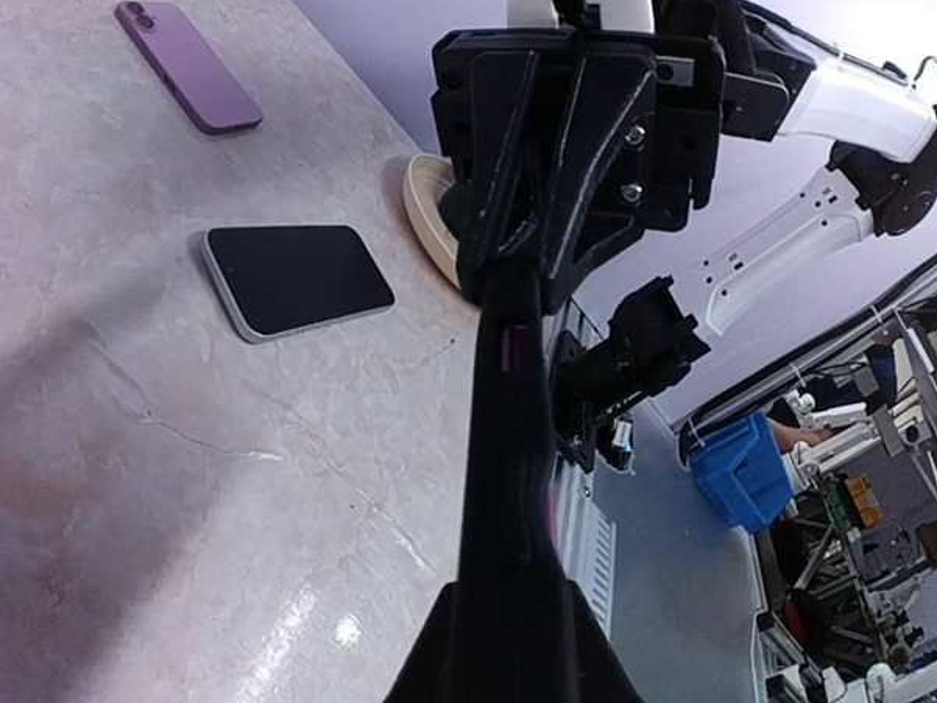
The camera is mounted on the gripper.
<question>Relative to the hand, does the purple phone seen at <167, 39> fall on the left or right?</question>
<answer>left</answer>
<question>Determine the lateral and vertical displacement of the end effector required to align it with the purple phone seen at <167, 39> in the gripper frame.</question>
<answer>left 0.248m, then up 0.141m</answer>
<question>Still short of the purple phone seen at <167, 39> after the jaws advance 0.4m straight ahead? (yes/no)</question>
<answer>no</answer>
